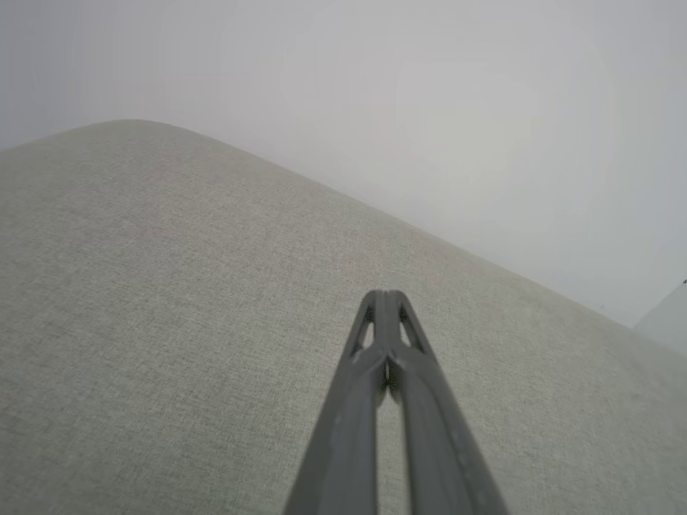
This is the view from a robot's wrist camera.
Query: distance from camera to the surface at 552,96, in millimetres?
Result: 513 millimetres
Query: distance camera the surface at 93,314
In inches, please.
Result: 8.8 inches
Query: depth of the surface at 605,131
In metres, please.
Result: 0.528 metres
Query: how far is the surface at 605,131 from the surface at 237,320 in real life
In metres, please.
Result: 0.630 metres
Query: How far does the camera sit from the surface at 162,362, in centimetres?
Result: 21.3 centimetres
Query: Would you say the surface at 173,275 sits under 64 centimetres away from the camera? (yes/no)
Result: yes
